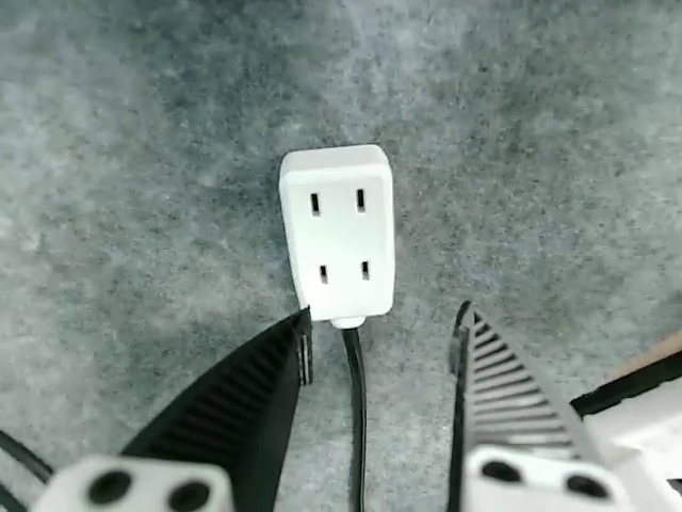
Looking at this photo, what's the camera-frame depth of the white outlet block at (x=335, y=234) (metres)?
0.133 metres
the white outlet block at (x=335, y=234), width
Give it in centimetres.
3.0 centimetres
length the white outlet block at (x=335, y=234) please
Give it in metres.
0.057 metres
